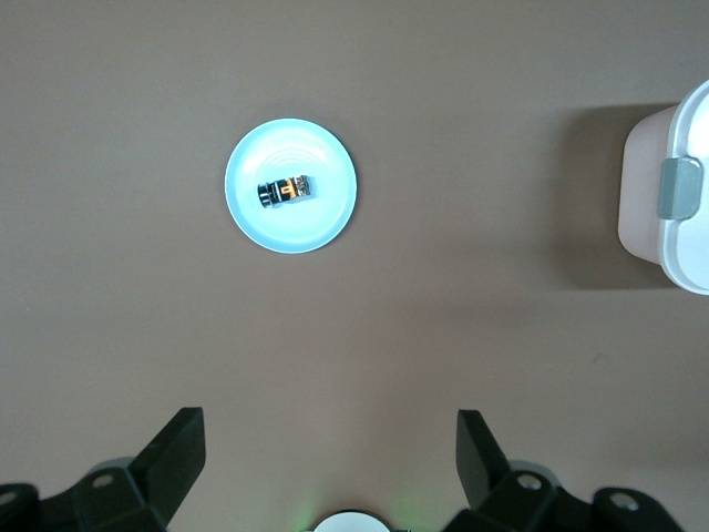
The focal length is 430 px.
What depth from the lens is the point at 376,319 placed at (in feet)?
2.131

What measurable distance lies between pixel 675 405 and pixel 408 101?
0.618m

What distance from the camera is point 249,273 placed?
2.105 ft

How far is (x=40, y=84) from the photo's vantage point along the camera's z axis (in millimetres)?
598

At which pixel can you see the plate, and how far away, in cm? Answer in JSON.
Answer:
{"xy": [298, 228], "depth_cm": 62.2}

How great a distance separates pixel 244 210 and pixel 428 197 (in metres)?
0.264

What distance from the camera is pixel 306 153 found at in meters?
0.600

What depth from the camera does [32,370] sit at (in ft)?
2.240

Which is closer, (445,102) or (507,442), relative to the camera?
(445,102)

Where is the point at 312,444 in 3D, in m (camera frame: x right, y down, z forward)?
(-0.073, 0.282, 0.694)

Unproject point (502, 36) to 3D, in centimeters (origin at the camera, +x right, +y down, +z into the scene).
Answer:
(19.3, -31.3, 56.9)

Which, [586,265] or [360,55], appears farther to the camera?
[586,265]

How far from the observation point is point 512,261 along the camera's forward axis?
627 millimetres

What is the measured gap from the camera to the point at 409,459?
0.694m

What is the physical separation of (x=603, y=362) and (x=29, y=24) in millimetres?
954

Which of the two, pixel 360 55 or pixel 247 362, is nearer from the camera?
pixel 360 55

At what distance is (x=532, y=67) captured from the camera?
575mm

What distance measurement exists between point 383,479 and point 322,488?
0.103 meters
